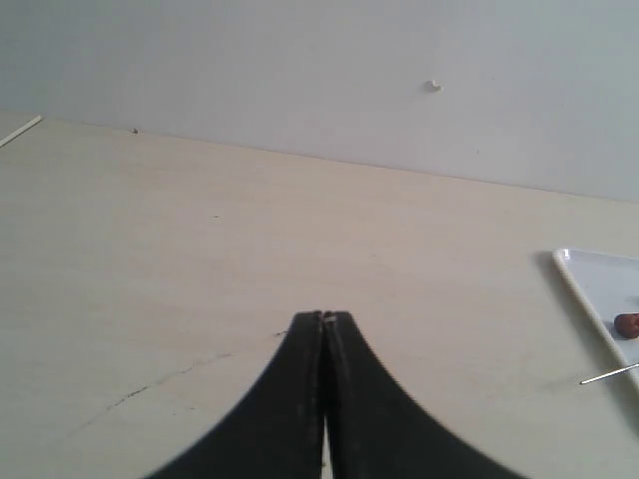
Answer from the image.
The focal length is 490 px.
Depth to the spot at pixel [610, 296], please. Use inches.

19.4 in

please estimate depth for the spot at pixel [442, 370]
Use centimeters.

37.5 cm

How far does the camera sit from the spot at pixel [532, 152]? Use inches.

26.2 in

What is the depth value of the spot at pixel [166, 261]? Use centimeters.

43.6 cm

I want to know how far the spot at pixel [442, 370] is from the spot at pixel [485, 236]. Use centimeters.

23.1 cm

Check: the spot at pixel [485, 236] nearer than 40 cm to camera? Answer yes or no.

no

